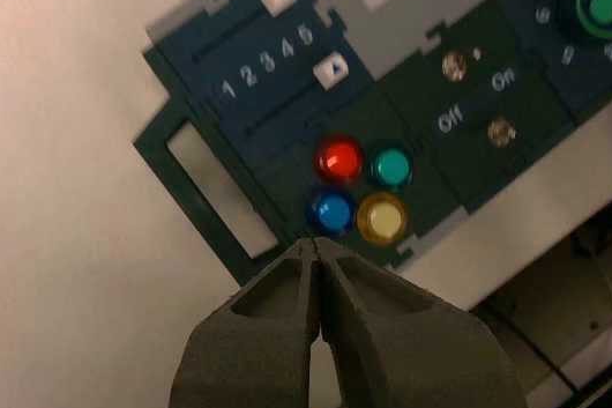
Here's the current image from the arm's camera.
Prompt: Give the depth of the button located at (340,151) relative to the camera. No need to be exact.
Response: 31 cm.

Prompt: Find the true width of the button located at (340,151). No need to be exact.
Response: 3 cm.

